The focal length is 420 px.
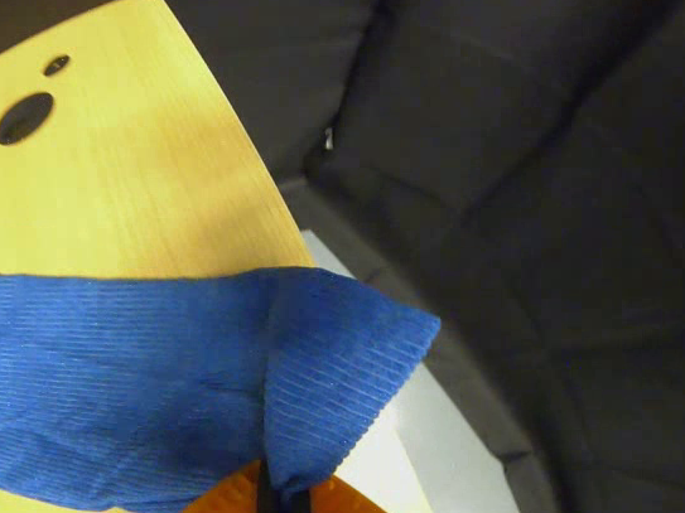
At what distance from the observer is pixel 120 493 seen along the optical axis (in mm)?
147

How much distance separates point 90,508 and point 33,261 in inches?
6.67

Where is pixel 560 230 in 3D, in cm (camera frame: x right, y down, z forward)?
(32.4, -5.4, 53.4)

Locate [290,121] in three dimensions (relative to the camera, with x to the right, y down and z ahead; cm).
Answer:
(-8.9, -30.0, 74.4)

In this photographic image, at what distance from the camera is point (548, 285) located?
600 millimetres

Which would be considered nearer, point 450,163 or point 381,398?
point 381,398

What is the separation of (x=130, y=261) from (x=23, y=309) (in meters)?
0.074

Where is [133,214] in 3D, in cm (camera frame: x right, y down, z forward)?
(-11.9, -3.1, 21.0)

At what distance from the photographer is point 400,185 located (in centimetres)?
76.6

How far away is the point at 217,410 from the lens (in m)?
0.178

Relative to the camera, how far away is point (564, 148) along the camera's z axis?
17.99 inches

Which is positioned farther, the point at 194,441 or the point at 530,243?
the point at 530,243

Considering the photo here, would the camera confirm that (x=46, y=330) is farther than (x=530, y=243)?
No

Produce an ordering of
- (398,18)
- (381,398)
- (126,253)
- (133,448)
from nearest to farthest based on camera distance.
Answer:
(381,398) → (133,448) → (126,253) → (398,18)

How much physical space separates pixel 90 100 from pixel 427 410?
1016mm

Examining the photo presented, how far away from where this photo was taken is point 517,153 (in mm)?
518

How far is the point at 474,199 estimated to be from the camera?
2.122 feet

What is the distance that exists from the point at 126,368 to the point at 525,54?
51.8cm

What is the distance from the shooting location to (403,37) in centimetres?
45.9

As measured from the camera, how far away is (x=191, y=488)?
0.505 feet

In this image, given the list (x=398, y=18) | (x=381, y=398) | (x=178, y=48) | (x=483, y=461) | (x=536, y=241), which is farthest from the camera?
(x=483, y=461)

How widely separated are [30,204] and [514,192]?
1.951 ft

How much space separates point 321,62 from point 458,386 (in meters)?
0.839
